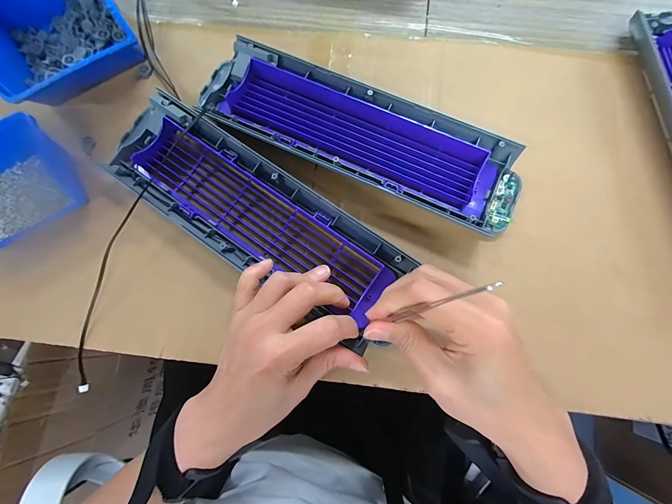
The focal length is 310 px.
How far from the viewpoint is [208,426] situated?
199 mm

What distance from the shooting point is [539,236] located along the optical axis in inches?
10.37

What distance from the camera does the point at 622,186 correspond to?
26.7 cm

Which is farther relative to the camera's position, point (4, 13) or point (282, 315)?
point (4, 13)

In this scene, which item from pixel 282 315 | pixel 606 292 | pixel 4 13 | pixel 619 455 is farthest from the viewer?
pixel 619 455

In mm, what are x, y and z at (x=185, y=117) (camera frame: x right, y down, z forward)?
(-128, -114, 260)

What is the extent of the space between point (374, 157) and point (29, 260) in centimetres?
31.9

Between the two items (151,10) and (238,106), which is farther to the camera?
(151,10)

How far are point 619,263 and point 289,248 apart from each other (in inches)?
10.74

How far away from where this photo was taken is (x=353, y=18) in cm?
32.4

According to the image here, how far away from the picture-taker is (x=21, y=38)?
0.30 metres

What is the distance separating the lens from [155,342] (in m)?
0.25

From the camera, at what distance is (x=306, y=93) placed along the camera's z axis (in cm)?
27.9

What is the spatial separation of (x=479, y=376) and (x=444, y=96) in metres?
0.26

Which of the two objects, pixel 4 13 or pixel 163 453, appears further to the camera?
pixel 4 13

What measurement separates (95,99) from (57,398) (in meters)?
0.51

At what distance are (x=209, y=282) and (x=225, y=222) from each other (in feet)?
0.18

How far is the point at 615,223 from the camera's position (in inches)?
10.22

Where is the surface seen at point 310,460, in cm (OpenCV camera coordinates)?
(-3.0, 24.6, 36.2)

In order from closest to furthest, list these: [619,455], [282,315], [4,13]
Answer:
[282,315], [4,13], [619,455]

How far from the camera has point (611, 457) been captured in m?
0.80

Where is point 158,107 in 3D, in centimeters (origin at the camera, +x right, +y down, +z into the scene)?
(-15.1, -12.2, 26.1)

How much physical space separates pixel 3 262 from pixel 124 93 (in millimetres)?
186
